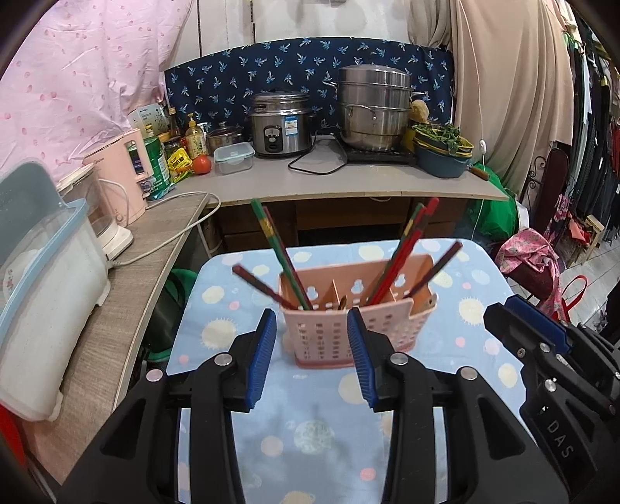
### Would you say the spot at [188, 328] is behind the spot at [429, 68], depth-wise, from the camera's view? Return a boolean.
false

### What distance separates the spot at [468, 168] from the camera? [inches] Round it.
33 in

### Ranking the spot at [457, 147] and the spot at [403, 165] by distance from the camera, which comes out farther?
the spot at [403, 165]

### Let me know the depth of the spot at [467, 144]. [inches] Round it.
27 in

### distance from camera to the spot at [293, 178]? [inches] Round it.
29 in

